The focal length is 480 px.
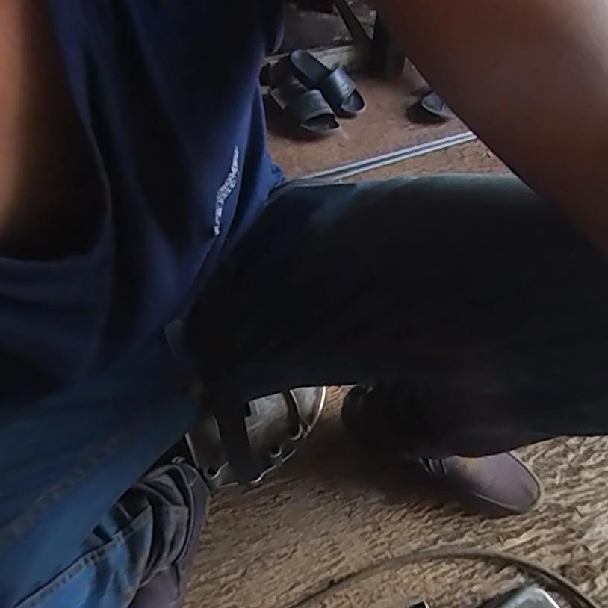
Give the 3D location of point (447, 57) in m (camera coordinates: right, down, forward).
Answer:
(0.065, -0.112, 0.220)

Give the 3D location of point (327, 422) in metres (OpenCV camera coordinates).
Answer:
(0.034, 0.172, 0.701)

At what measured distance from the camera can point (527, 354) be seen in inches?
13.05

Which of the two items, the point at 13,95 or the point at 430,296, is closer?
the point at 13,95

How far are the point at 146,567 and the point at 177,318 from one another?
0.874 ft

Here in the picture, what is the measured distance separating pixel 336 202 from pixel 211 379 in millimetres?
174

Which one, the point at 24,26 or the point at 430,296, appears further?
the point at 430,296

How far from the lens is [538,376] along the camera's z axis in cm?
33.1

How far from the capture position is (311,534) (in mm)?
601

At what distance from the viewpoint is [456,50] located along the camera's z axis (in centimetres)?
21.5

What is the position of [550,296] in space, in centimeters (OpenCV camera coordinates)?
(15.6, -0.5, 30.6)

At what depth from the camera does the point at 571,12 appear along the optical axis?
18.5 centimetres

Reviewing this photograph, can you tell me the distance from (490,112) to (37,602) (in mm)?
441

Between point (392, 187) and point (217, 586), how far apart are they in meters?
0.49

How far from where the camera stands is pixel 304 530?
0.60 m

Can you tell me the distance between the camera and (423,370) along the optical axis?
0.39 metres

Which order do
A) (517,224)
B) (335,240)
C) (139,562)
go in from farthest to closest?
(139,562) > (335,240) > (517,224)

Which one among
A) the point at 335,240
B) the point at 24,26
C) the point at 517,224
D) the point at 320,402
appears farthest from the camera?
the point at 320,402

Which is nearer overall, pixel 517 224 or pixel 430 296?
pixel 517 224

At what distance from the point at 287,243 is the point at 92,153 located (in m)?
0.23

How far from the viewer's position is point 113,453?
0.34 meters

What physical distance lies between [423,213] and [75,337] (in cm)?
24.5

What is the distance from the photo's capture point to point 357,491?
2.095 ft
